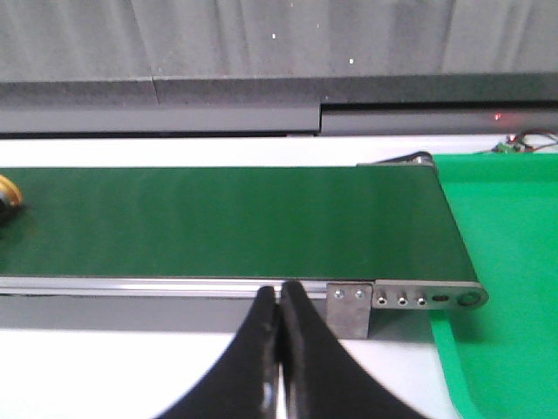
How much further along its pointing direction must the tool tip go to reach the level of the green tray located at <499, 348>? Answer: ~181 millimetres.
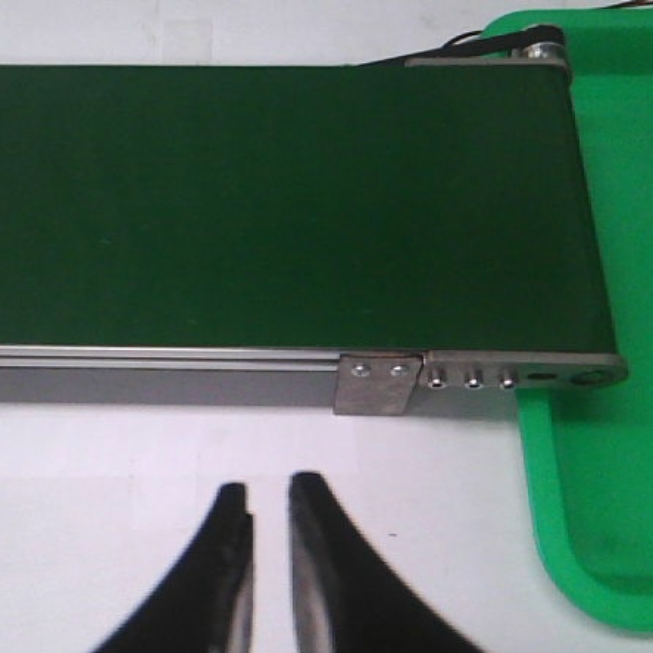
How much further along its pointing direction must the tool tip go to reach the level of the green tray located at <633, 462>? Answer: ~197 millimetres.
